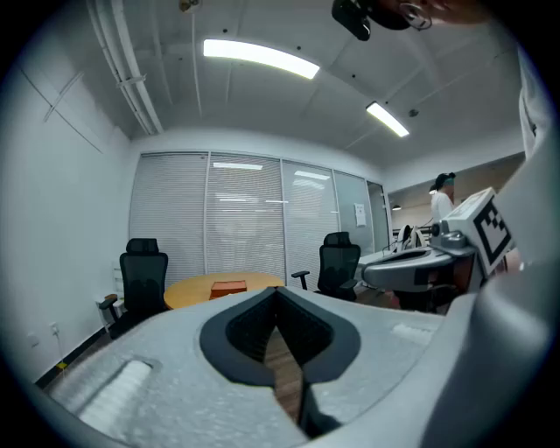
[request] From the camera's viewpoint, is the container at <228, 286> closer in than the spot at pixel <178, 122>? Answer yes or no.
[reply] yes
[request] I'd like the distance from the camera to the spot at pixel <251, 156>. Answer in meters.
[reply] The distance between the lens and the spot at pixel <251, 156> is 1.908 meters.
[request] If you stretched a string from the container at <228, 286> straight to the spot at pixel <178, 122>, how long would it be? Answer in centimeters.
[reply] The distance of the container at <228, 286> from the spot at pixel <178, 122> is about 252.8 centimeters.
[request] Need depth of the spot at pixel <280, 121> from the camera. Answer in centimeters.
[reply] Measured from the camera, the spot at pixel <280, 121> is 218.3 centimeters away.
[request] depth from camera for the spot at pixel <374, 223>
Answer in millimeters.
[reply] Measured from the camera, the spot at pixel <374, 223> is 2932 millimeters away.
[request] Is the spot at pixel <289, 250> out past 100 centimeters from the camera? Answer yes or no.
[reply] yes
